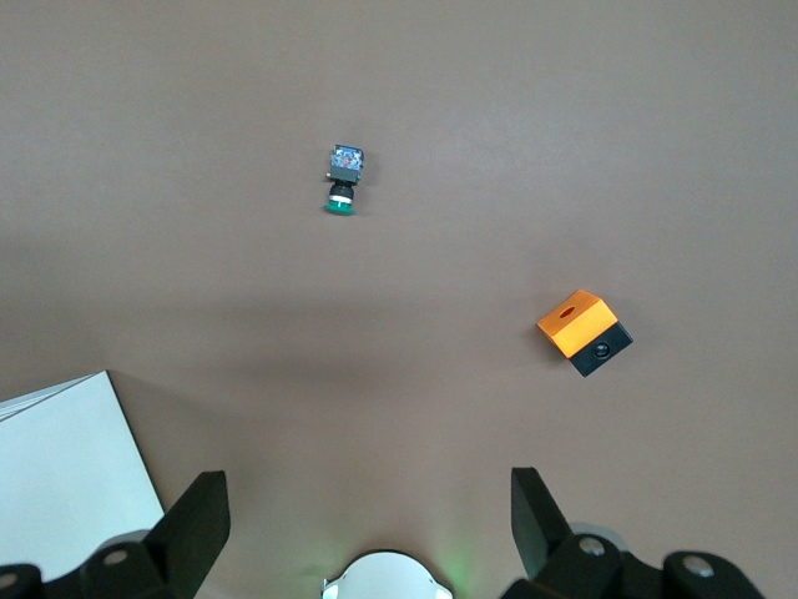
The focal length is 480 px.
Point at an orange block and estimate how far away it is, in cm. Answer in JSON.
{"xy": [582, 317], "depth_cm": 54.8}
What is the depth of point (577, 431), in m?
0.656
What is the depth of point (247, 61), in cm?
58.1
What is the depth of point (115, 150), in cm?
60.7
